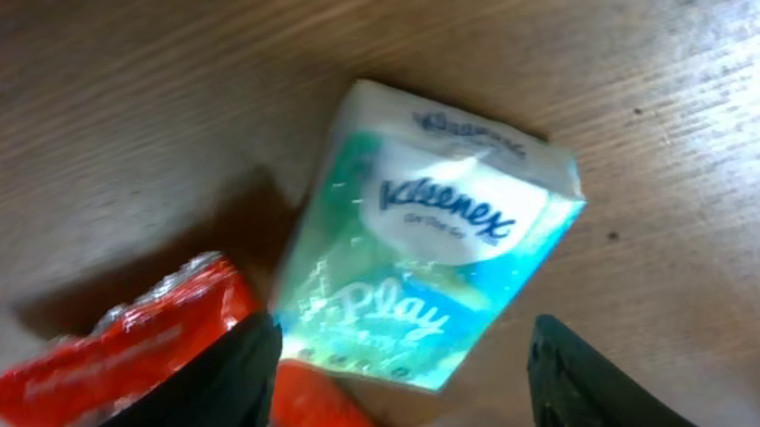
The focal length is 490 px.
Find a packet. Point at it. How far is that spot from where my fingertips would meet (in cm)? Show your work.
Where the fingertips would meet: pixel (399, 337), depth: about 9.5 cm
Packet: pixel (445, 205), depth: about 9.8 cm
Forward = object depth - fingertip depth = 9.8 - 9.5 = 0.3 cm
Right of the fingertips: about 0.9 cm
Down from the fingertips: about -2.6 cm
Straight-line distance = sqrt(forward^2 + right^2 + down^2) = sqrt(0.3^2 + 0.9^2 + (-2.6)^2) = 2.8 cm
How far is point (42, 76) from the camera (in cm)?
11.7
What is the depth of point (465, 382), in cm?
17.3
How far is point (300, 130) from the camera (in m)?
0.122
